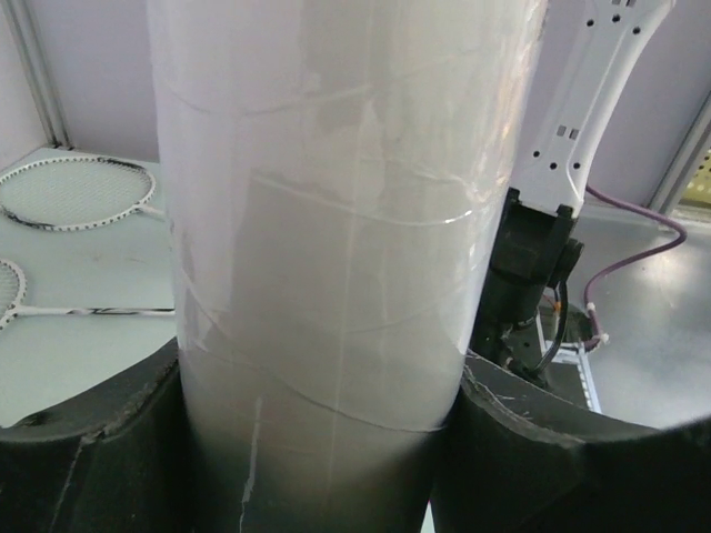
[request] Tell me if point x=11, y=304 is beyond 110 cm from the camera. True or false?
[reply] false
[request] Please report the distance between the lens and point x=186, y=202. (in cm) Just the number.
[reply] 6.7
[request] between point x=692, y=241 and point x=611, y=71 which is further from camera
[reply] point x=692, y=241
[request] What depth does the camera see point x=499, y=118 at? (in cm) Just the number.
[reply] 6.5
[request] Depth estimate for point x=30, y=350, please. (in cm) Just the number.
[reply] 44.8
